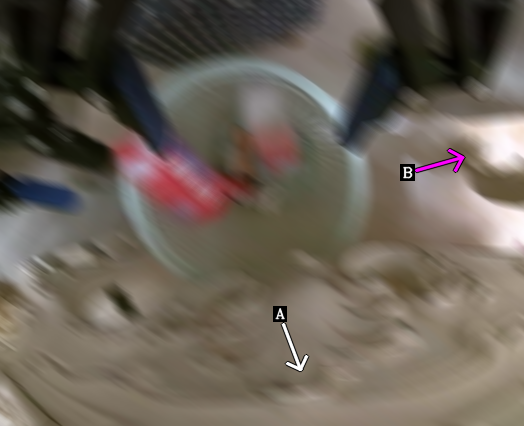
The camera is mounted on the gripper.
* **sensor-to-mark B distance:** 35.4 cm
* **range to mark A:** 9.6 cm
